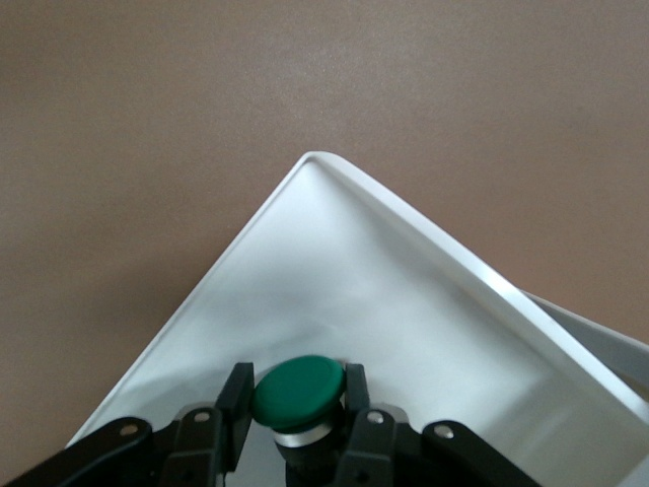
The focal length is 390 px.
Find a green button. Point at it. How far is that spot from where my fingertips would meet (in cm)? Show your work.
Where the fingertips would meet: at (301, 388), depth ≈ 16.4 cm
Green button: at (302, 388), depth ≈ 14.4 cm
Ahead = object depth − fingertip depth = 14.4 − 16.4 = -2.0 cm
Right of the fingertips ≈ 0.2 cm
Down from the fingertips ≈ -0.7 cm
Total distance = √(ahead² + right² + down²) = √((-2.0)² + 0.2² + (-0.7)²) = 2.1 cm
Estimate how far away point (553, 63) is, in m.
0.239
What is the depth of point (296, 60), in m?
0.223
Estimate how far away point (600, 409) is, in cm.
15.0
